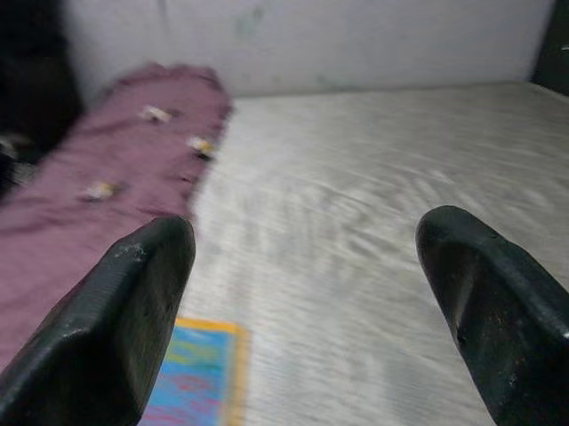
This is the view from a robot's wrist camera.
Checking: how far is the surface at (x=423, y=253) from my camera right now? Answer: 98mm
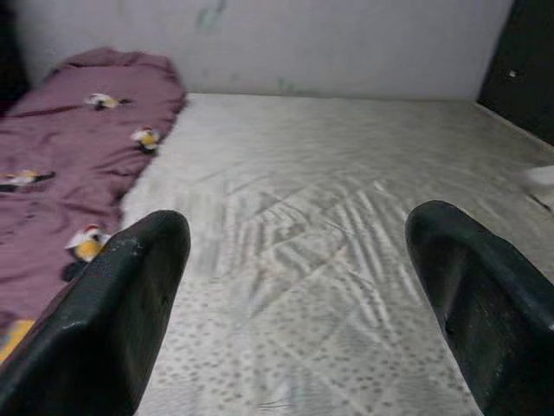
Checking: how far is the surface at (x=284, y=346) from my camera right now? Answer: 473mm
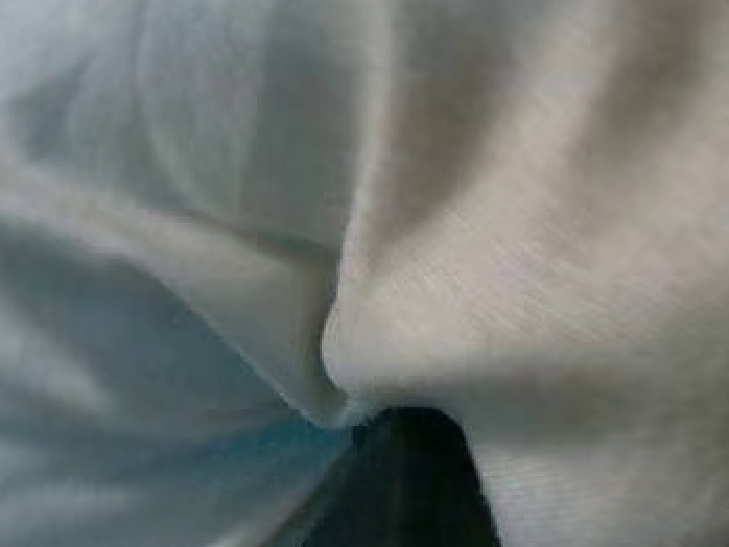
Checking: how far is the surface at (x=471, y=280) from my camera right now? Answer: 60mm
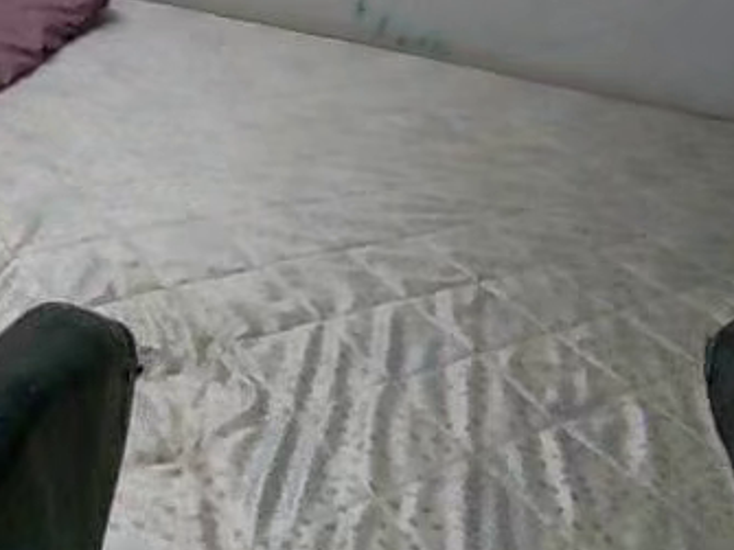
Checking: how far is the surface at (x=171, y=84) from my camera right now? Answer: 1149mm
